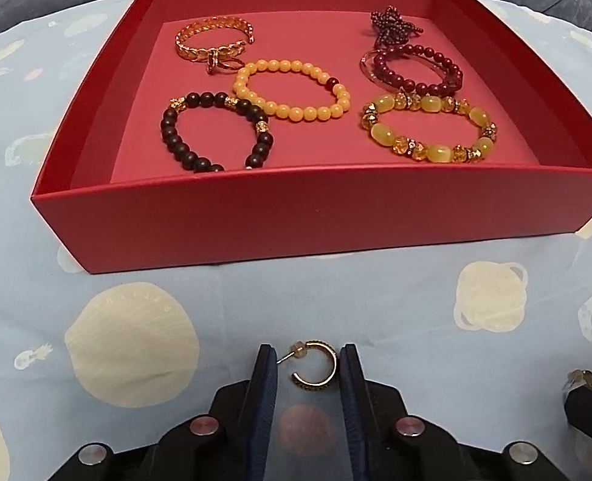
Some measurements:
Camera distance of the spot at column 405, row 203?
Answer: 4.8in
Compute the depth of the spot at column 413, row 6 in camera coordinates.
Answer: 10.7in
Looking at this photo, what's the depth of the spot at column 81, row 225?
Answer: 4.4in
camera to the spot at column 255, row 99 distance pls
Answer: 7.6in
